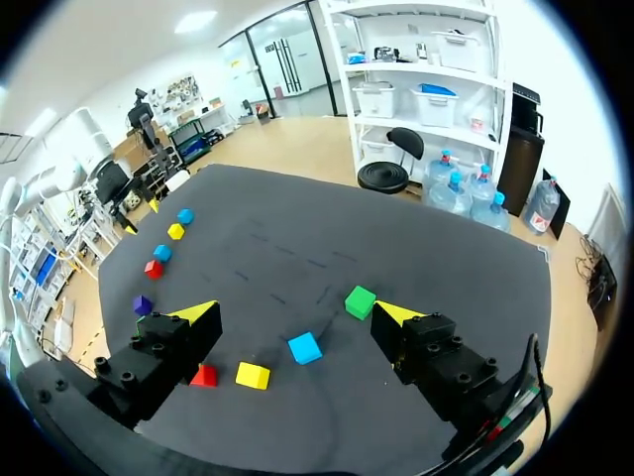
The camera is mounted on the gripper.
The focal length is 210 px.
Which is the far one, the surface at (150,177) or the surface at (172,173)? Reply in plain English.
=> I'd go with the surface at (150,177).
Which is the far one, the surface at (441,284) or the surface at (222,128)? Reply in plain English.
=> I'd go with the surface at (222,128).
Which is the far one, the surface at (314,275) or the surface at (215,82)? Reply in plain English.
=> I'd go with the surface at (215,82).
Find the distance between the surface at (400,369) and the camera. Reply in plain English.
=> About 7 cm from the camera.
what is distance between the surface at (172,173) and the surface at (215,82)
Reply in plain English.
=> It's about 318 cm.
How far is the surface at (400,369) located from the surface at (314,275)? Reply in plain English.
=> About 26 cm, straight-line.
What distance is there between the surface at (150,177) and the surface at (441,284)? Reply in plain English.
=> Best guess: 417 cm.
